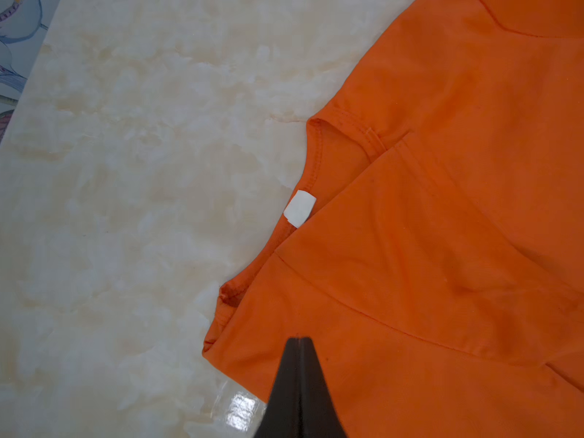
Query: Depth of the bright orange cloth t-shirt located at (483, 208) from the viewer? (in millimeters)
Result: 171 millimeters
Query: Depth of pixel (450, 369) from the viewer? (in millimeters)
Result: 159 millimeters
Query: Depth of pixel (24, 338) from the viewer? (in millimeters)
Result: 221 millimeters
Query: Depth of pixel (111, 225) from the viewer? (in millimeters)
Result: 223 millimeters
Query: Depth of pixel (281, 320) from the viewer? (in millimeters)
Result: 180 millimeters
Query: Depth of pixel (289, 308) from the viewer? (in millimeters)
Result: 180 millimeters
